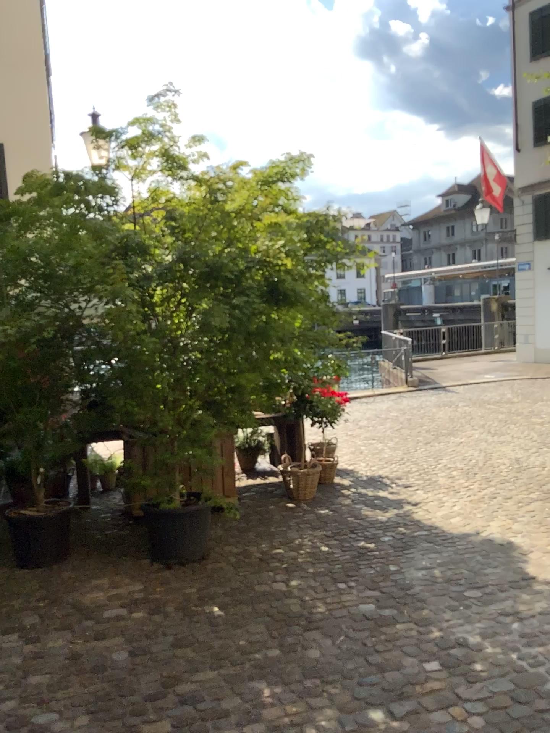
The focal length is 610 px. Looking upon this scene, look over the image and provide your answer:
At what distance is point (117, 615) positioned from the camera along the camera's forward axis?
136 inches

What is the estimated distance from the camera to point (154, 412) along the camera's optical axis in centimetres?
423

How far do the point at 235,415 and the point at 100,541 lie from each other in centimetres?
158

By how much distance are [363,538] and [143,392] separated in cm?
199

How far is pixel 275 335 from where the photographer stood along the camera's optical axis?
13.4ft

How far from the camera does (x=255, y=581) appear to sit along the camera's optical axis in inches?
152

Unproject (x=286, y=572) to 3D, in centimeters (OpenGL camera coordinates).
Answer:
(7, -136, -399)

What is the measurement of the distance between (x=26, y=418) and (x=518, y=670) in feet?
11.0

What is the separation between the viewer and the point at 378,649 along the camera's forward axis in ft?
9.66

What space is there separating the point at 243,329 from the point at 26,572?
226 centimetres

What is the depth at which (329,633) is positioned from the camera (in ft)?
10.3

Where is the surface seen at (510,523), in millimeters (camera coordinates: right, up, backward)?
(1820, -1244, -4754)

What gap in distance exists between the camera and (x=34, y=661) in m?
2.96

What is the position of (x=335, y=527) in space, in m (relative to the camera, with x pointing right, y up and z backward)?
(0.48, -1.31, -4.93)

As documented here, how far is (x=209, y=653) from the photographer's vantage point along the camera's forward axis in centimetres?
299

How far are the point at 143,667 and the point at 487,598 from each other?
6.27 ft

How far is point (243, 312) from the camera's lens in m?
3.95
